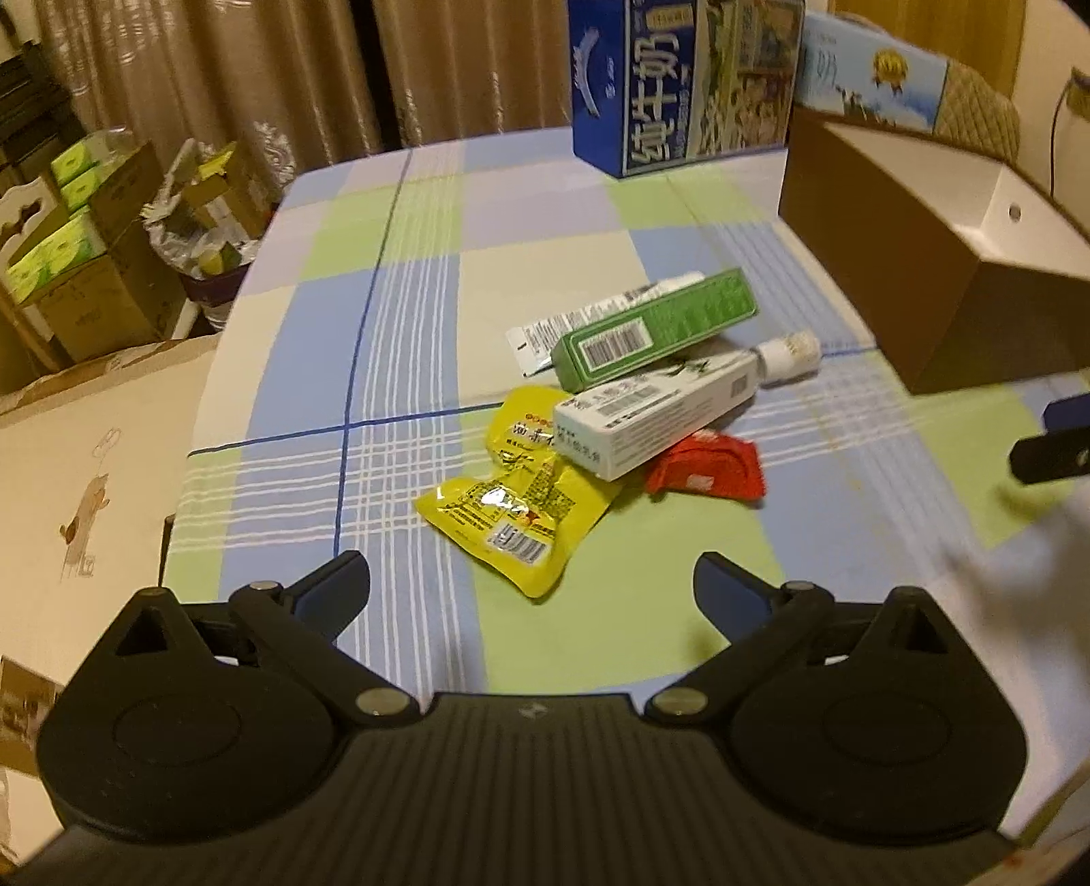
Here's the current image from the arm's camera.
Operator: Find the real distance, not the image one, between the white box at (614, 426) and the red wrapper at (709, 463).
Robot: 6.1 centimeters.
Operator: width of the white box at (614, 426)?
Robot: 4.1 centimeters.
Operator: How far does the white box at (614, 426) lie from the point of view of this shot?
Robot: 22.5 centimeters.
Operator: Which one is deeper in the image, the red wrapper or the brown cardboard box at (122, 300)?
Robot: The brown cardboard box.
